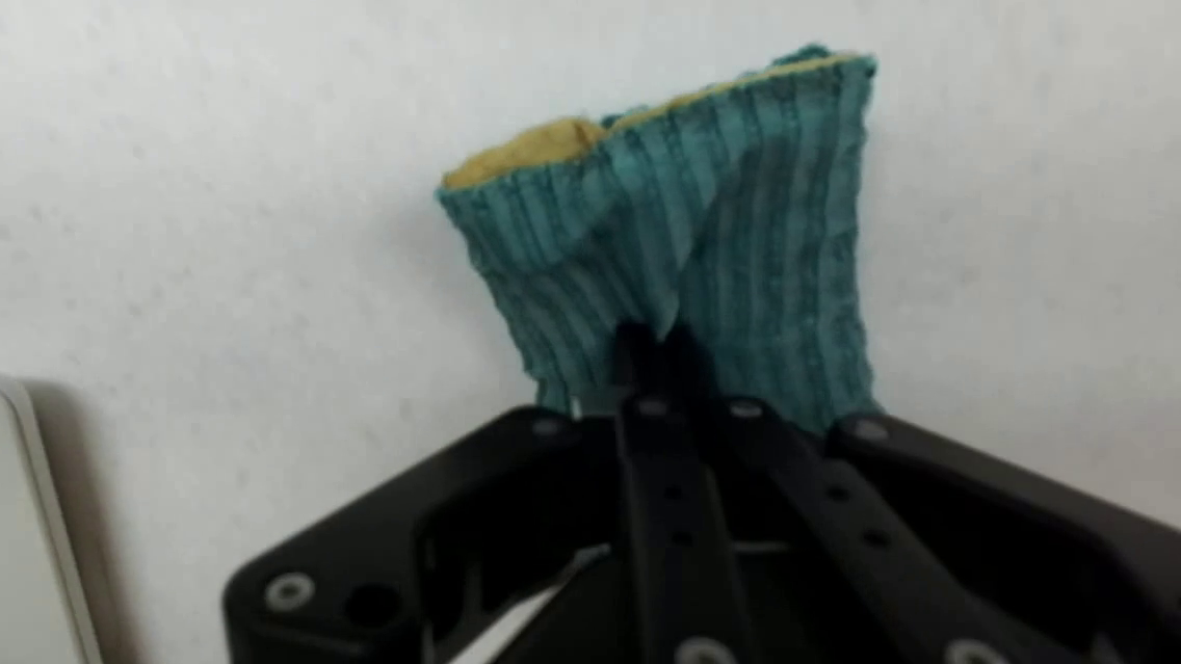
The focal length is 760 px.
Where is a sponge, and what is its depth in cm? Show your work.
Pixel: (661, 215)
Opposite edges: (465, 240), (856, 237)
Size in pixels = √((856 − 465)² + (240 − 237)²) = 391 px
Real size ≈ 7.7 cm
Distance from the camera = focal length × real size / size in pixels = 760 × 7.7 / 391 = 15.0 cm
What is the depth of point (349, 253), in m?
0.183
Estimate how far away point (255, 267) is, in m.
0.188
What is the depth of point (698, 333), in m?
0.158
